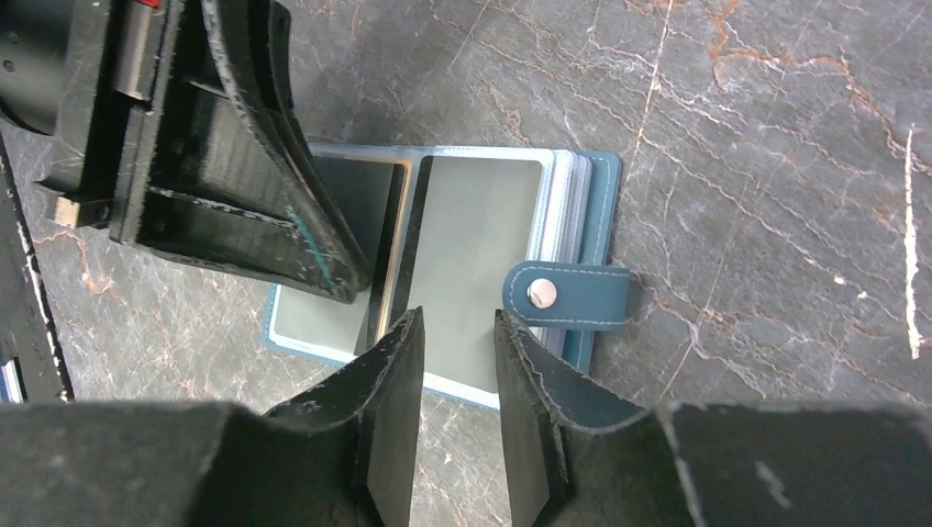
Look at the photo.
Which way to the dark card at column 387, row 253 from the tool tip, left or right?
left
